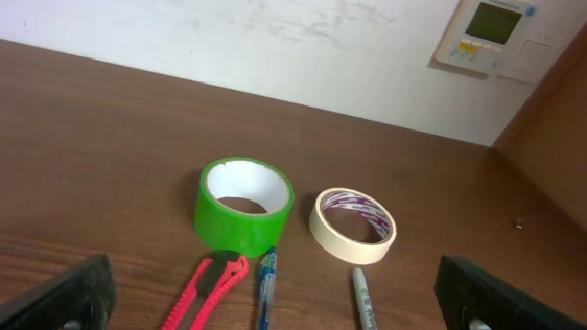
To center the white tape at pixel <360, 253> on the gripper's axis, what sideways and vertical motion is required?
8.0 cm to the right; 16.0 cm down
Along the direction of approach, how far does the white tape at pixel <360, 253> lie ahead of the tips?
18.7 cm
